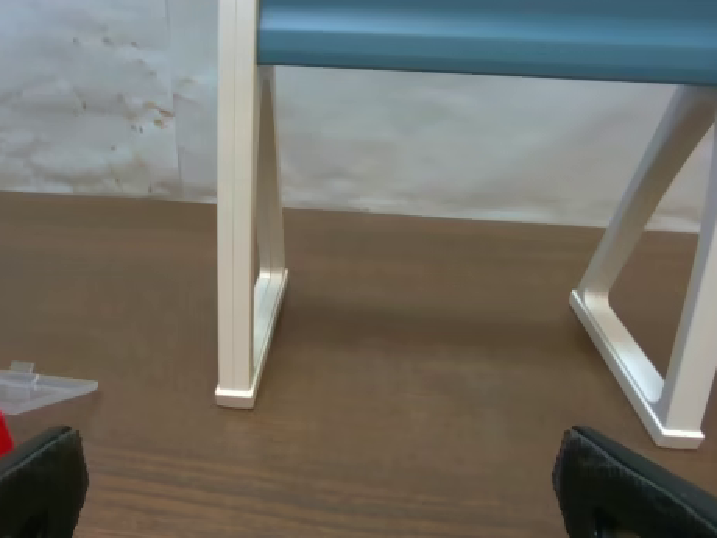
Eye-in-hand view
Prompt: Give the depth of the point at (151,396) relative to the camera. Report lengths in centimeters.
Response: 33.2 cm

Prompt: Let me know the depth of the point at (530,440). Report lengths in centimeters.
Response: 32.6 cm

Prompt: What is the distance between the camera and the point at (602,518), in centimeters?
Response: 8.1 cm

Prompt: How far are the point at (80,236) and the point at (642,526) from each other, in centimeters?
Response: 57.3 cm

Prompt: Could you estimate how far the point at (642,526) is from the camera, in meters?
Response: 0.071 m

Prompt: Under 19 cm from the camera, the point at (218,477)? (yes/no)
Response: no

